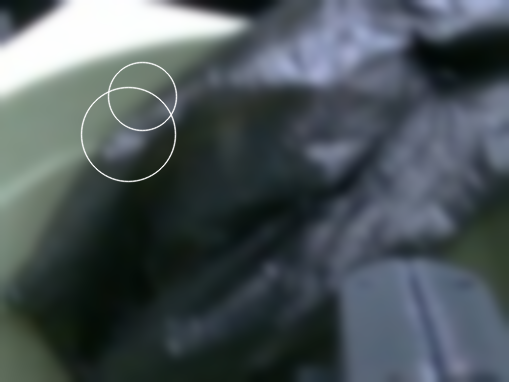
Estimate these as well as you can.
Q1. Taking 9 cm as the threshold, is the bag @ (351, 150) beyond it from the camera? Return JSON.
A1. {"result": true}

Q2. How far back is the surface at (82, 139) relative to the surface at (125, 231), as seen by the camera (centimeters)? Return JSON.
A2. {"result_cm": 3.5}

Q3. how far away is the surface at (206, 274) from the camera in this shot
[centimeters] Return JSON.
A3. {"result_cm": 20.8}

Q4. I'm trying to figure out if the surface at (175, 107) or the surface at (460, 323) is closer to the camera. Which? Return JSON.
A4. {"result": "surface at (460, 323)"}

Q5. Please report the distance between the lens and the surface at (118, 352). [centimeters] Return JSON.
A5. {"result_cm": 22.8}

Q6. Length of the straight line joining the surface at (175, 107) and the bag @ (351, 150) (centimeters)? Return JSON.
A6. {"result_cm": 5.1}

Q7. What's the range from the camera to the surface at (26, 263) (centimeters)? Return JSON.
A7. {"result_cm": 24.6}

